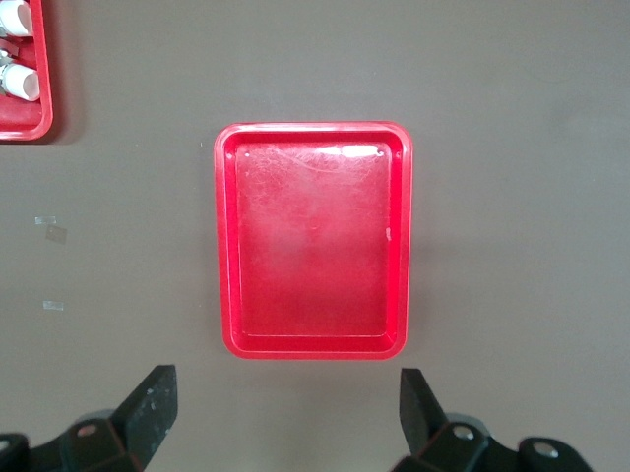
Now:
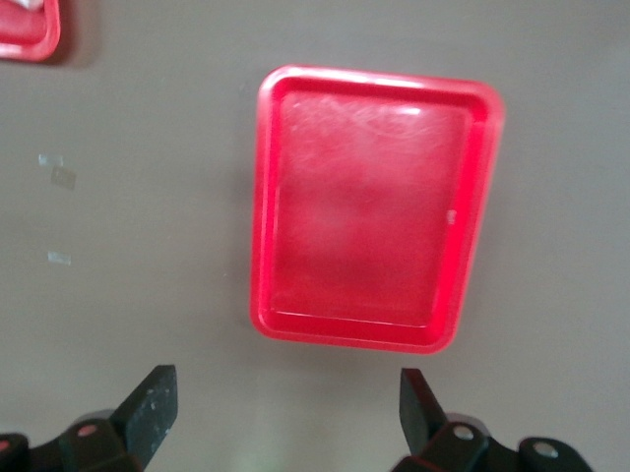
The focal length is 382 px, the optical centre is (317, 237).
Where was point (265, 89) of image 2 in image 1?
[219, 144]
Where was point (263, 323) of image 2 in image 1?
[236, 345]
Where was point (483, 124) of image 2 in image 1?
[401, 154]
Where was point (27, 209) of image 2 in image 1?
[24, 264]
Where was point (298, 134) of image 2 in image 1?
[251, 177]
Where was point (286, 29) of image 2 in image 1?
[233, 96]
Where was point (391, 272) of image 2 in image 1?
[344, 289]
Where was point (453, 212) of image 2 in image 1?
[389, 230]
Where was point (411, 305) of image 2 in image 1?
[367, 317]
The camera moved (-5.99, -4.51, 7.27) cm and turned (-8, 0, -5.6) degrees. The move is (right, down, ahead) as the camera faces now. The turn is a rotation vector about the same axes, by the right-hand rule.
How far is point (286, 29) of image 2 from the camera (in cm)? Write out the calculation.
In image 1: (233, 96)
Lens distortion: small
Without the rotation = (233, 96) rotated by (8, 0, 5.6) degrees = (245, 23)
Parallax in x = 245 - 286 = -41 px
Pixels from centre = 245 - 317 = -72 px
Depth = (focal length * move right - pixels from centre * move ahead) / parallax = (382 * (-5.99) - (-72) * 7.27) / (-41) = (-2288.18 - (-523.44)) / (-41) = -1764.74 / (-41) = 43.0 cm
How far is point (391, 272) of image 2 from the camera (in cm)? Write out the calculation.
In image 1: (344, 289)
Lens distortion: small
Without the rotation = (344, 289) rotated by (8, 0, 5.6) degrees = (341, 238)
Parallax in x = 341 - 391 = -50 px
Pixels from centre = 341 - 317 = 24 px
Depth = (focal length * move right - pixels from centre * move ahead) / parallax = (382 * (-5.99) - 24 * 7.27) / (-50) = (-2288.18 - 174.48) / (-50) = -2462.66 / (-50) = 49.3 cm
